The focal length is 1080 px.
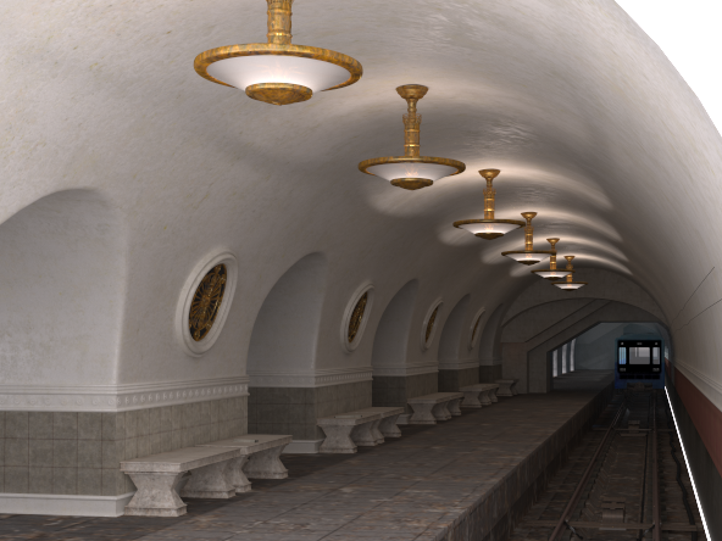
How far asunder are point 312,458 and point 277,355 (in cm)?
181

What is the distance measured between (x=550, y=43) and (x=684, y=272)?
593cm

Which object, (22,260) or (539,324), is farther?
(539,324)

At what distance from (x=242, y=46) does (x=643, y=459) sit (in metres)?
21.2

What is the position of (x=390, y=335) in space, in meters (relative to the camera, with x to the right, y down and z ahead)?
(0.61, 1.32, 21.92)

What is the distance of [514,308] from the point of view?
33.9 m

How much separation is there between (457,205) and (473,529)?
24.9 ft

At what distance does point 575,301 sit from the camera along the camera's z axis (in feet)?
112

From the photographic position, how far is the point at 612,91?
7.09 meters

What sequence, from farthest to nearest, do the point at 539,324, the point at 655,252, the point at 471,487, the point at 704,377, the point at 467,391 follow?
the point at 539,324 > the point at 467,391 > the point at 655,252 > the point at 704,377 > the point at 471,487

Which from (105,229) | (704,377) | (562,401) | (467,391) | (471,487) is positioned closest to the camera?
(105,229)

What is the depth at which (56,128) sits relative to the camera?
795 cm

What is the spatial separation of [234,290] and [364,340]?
21.3 feet

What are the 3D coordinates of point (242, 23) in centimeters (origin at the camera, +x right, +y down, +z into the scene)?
(-84, -177, 795)

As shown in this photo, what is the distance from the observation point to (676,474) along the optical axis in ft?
69.9

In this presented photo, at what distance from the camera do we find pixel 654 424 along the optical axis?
31940 millimetres

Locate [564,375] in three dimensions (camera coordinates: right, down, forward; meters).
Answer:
(10.58, 5.49, 55.61)

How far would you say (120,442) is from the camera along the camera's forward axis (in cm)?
1031

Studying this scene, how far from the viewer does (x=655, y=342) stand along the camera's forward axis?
46.2 metres

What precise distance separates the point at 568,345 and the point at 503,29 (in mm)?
56969

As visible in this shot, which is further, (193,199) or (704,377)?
(704,377)

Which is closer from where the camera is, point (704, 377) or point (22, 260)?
point (22, 260)

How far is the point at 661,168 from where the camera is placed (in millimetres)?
7975
